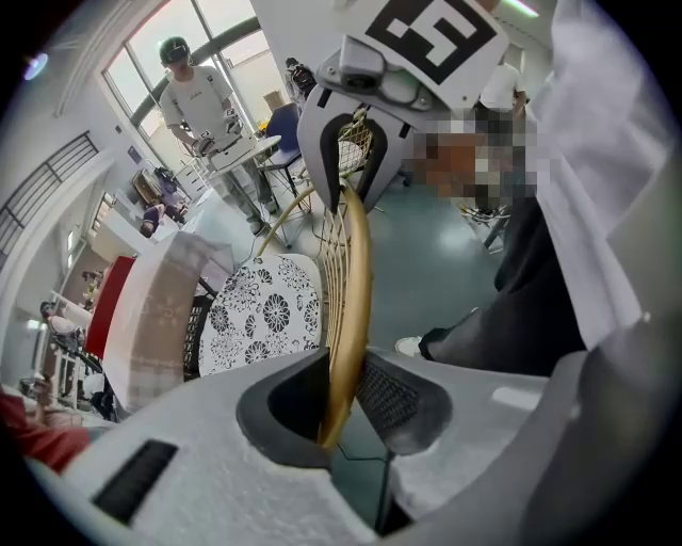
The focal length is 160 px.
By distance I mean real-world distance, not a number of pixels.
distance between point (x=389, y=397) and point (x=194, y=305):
102 cm
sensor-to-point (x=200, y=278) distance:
59 cm
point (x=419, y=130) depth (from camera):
10 cm
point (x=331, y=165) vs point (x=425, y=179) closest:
Point (x=331, y=165)
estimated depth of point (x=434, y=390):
5 cm
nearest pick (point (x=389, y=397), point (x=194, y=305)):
Point (x=389, y=397)
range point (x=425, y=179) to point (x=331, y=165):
158 cm
